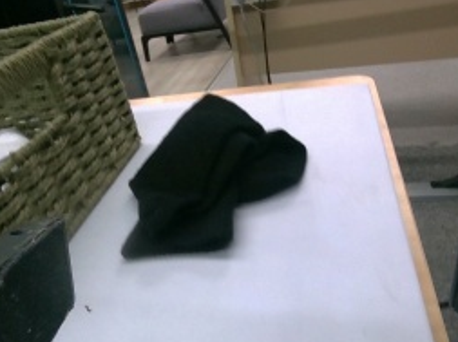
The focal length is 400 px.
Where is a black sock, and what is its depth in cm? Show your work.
Pixel: (209, 178)
Endpoints: (130, 259), (262, 127)
Size in the image = √((262 − 130)² + (259 − 127)²) = 187 px
Actual size ≈ 12.7 cm
Distance from the camera = focal length × actual size ÷ size in the image = 400 × 12.7 ÷ 187 = 27.2 cm
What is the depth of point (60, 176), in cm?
26.7
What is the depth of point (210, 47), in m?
3.305
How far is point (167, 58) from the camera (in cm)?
328.9
